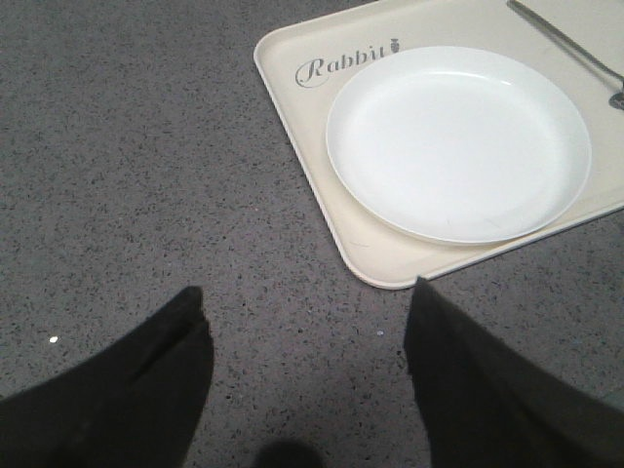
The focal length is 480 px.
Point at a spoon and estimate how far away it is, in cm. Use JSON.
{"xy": [572, 44], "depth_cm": 41.1}
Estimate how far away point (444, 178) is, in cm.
34.5
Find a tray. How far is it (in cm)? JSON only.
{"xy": [306, 60], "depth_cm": 42.3}
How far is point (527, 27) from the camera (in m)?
0.428
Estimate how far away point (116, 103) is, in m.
0.409
